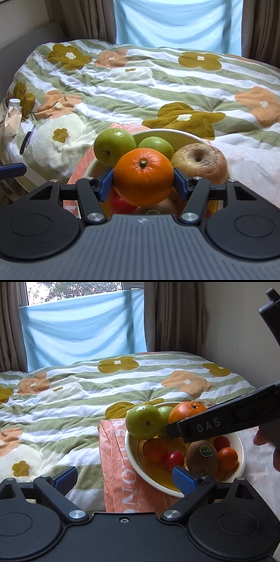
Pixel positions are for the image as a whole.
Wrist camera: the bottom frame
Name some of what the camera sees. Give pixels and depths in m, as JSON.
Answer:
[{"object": "orange cloth", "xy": [117, 465], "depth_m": 0.227}, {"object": "flowered quilt", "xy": [52, 402], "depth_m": 0.714}, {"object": "kiwi", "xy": [202, 457], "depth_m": 0.201}, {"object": "cream bowl", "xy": [134, 454], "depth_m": 0.225}]

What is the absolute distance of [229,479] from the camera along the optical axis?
0.627 feet

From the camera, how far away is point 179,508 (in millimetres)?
65

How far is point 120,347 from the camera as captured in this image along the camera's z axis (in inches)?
54.94

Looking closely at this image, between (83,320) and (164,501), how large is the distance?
145.3cm

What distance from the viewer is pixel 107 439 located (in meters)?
0.270

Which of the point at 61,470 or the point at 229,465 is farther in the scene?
the point at 61,470

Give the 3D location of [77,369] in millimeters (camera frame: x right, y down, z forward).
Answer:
(-394, -346, 942)

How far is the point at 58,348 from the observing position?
46.93 inches

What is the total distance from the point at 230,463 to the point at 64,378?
93.6cm

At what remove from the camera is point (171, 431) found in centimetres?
18.1

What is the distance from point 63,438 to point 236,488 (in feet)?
1.873

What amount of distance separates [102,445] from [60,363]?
1339 millimetres

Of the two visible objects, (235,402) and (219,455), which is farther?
(219,455)

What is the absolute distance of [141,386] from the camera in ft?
2.628

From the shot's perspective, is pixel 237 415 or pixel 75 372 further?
pixel 75 372

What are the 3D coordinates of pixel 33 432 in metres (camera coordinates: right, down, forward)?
(-0.449, 0.038, 0.574)

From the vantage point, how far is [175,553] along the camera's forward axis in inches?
1.56
